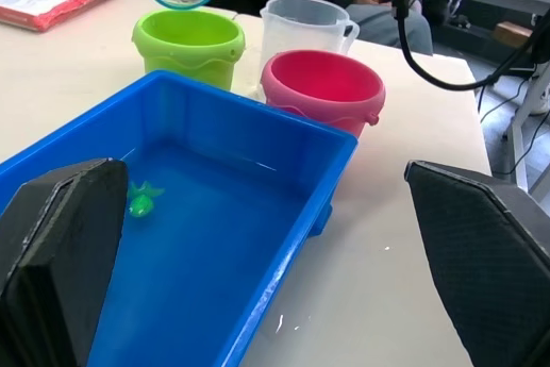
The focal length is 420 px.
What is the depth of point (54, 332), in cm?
6.3
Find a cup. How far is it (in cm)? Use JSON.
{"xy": [293, 26], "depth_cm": 44.9}
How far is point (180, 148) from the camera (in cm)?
39.6
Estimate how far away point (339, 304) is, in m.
0.29
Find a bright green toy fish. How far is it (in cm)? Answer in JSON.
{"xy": [139, 196], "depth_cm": 33.5}
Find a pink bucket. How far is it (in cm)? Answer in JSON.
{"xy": [329, 88], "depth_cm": 44.1}
